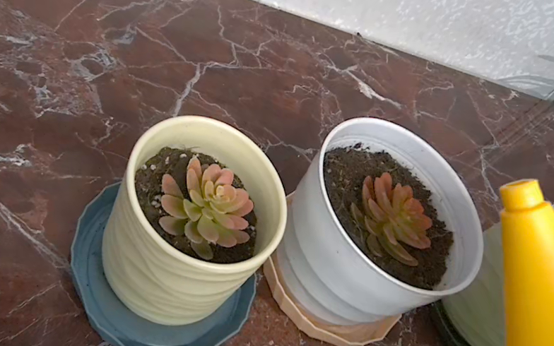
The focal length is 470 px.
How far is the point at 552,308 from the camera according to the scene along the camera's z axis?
0.698 ft

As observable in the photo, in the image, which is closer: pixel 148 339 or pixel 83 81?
pixel 148 339

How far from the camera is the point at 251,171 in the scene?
324mm

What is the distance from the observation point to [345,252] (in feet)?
0.971

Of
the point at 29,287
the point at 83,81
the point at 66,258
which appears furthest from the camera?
the point at 83,81

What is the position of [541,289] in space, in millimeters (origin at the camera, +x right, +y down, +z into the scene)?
(112, 47, 215)

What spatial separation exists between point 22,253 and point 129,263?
0.293 ft

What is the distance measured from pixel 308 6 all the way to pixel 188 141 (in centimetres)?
41.0

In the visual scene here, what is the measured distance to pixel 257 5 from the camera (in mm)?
597

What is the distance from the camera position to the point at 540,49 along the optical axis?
2.699 feet

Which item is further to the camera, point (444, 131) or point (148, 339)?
point (444, 131)

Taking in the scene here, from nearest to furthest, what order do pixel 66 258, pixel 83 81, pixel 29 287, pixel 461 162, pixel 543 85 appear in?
pixel 29 287, pixel 66 258, pixel 83 81, pixel 461 162, pixel 543 85

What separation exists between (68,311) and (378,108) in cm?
43.0

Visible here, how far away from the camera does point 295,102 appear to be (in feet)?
1.742

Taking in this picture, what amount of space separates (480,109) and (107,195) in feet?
1.918

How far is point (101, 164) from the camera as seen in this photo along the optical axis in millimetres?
372

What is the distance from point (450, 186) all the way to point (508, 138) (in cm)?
40.3

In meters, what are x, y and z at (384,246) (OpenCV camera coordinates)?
(0.073, 0.047, 0.339)

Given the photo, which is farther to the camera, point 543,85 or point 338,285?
point 543,85

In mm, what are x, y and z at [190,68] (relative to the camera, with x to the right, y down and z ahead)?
(-91, -101, 480)

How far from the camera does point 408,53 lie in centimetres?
71.6

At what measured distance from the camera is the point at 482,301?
42.4 centimetres

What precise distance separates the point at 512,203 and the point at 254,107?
0.312 meters
